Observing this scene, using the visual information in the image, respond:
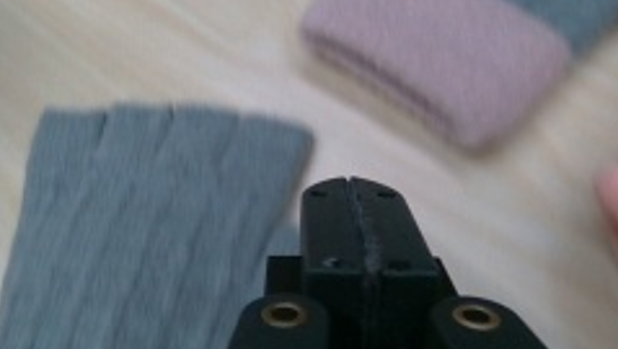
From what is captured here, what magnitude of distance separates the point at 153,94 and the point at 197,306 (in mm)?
83

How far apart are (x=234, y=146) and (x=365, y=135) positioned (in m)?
0.04

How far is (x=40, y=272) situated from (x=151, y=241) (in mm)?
35

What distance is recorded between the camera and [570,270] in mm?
160

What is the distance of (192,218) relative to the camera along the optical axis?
177 millimetres

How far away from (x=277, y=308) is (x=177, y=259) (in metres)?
0.10

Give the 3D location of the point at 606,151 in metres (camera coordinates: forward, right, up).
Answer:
(0.179, 0.093, 0.007)

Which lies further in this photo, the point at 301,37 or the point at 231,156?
the point at 301,37

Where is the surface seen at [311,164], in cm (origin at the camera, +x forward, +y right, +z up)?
(18.4, 0.1, 0.3)

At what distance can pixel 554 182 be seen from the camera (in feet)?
0.57

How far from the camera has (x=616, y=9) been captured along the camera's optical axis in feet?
0.66

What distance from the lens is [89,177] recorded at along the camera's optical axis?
0.19m

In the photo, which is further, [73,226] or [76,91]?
[76,91]

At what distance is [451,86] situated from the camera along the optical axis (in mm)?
191

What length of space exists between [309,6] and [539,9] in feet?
0.27

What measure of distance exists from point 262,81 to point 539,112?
95 millimetres

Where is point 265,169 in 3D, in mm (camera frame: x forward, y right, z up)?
(184, -15, 2)

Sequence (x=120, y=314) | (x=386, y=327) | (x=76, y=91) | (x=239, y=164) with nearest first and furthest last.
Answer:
(x=386, y=327) → (x=120, y=314) → (x=239, y=164) → (x=76, y=91)

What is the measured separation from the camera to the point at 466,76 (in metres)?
0.19

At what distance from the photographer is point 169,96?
202 mm

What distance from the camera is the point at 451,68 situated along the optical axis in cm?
19.4

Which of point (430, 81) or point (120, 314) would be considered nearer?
point (120, 314)

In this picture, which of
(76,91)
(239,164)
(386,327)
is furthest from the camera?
(76,91)
